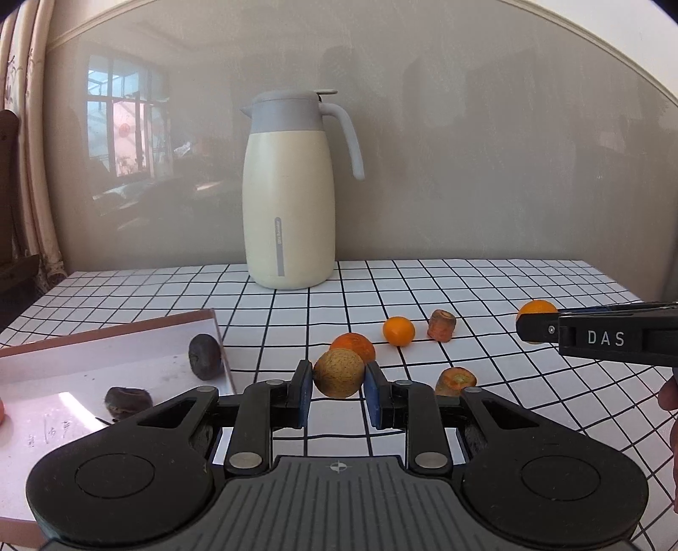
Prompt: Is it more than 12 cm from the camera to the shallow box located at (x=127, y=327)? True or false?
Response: True.

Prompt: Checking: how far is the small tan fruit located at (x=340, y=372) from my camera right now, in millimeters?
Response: 135 mm.

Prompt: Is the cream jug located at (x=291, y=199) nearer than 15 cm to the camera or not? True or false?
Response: False.

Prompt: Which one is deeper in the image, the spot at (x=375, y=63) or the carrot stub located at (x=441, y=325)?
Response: The spot at (x=375, y=63).

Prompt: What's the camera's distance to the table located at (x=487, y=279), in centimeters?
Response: 48.1 cm.

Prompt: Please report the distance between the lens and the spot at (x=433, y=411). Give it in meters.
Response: 0.081 m.

